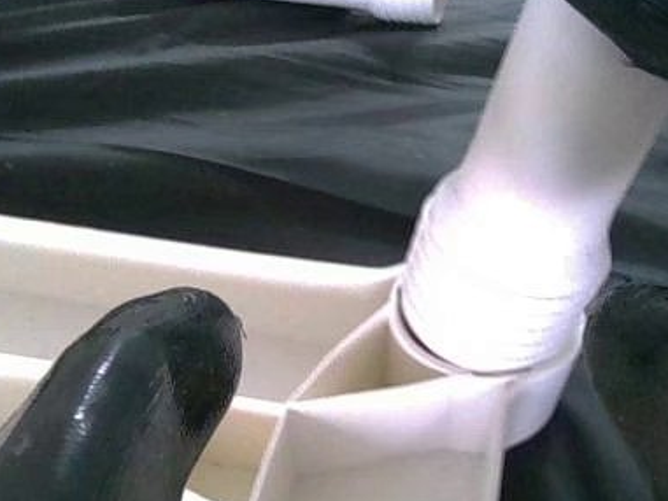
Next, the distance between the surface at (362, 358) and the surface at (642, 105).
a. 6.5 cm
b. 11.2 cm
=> b
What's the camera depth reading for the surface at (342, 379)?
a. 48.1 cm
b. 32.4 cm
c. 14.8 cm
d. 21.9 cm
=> d
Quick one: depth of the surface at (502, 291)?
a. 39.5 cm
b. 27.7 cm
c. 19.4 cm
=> c
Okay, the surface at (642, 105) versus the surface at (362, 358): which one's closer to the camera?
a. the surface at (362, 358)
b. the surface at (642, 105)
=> b
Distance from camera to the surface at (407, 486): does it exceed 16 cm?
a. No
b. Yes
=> b
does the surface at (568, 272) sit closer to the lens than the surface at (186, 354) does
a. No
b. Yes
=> a
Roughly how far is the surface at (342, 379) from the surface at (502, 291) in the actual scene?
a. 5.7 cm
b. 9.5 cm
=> a
